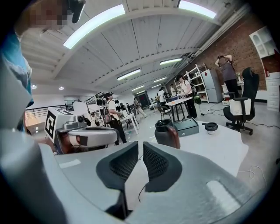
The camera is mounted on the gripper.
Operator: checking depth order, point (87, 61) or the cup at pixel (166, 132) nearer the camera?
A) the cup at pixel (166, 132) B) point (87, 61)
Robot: A) the cup at pixel (166, 132)
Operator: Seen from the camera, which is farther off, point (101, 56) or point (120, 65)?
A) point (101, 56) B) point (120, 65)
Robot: B) point (120, 65)
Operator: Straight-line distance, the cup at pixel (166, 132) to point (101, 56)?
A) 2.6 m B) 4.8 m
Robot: A) 2.6 m
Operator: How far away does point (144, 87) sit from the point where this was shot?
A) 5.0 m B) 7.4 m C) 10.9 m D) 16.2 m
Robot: A) 5.0 m
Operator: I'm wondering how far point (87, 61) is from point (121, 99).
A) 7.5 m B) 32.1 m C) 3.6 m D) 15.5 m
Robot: C) 3.6 m
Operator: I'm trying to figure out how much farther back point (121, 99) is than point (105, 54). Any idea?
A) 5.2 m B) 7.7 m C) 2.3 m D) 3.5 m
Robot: D) 3.5 m
